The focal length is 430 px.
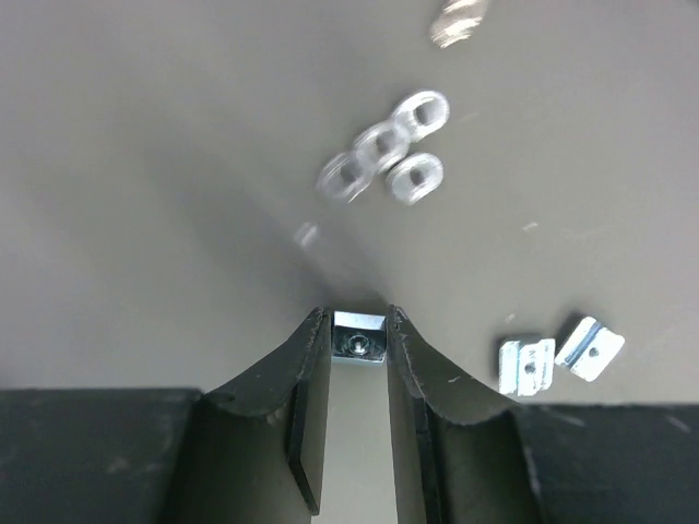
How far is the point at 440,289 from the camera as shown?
15.4cm

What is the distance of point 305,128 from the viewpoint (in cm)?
13.7

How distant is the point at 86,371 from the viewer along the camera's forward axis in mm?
152

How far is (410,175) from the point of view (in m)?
0.141

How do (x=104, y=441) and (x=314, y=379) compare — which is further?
(x=314, y=379)

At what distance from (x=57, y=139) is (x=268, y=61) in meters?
0.071

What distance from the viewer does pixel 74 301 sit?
0.145m

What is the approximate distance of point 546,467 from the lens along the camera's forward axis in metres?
0.031

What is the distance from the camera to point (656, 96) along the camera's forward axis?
5.59 inches

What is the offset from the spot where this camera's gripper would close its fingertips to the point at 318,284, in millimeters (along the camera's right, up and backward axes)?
(-14, 12, -1)

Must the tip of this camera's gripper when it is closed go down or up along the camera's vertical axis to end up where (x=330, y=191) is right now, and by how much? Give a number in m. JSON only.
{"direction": "up", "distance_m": 0.043}

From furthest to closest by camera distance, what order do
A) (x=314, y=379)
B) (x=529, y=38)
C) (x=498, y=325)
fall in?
(x=498, y=325) > (x=529, y=38) > (x=314, y=379)

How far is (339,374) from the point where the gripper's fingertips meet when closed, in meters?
0.026

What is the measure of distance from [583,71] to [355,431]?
151mm

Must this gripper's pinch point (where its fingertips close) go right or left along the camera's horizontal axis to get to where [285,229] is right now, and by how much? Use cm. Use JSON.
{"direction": "left", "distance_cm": 2.4}

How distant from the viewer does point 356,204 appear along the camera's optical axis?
144 mm

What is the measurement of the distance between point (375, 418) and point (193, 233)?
0.316 feet

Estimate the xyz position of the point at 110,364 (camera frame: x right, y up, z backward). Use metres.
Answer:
(-0.088, -0.036, -0.152)

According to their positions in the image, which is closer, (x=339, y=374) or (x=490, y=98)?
(x=490, y=98)

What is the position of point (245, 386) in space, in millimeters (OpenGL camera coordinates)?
(-21, -23, -80)

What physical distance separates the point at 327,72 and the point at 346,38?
0.038 feet

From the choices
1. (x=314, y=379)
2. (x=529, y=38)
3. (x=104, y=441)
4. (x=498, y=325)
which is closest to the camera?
(x=104, y=441)

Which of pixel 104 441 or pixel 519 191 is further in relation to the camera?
pixel 519 191

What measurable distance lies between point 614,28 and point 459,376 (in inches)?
4.96

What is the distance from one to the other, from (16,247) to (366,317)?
0.118 metres

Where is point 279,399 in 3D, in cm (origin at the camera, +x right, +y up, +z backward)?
(-1.3, -2.3, -7.2)

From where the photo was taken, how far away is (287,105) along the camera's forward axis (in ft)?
0.441
